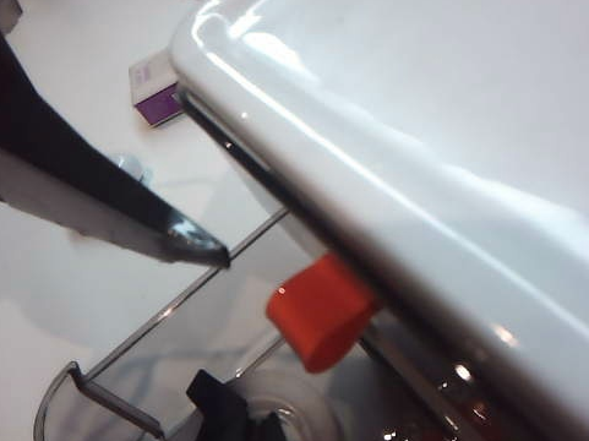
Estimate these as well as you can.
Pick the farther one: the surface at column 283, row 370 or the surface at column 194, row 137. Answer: the surface at column 194, row 137
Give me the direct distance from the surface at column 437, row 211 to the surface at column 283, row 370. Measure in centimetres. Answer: 19.1 centimetres
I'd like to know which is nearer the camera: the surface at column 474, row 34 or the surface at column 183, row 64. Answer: the surface at column 474, row 34
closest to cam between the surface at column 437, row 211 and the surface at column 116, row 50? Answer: the surface at column 437, row 211
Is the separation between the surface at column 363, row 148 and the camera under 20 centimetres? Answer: yes
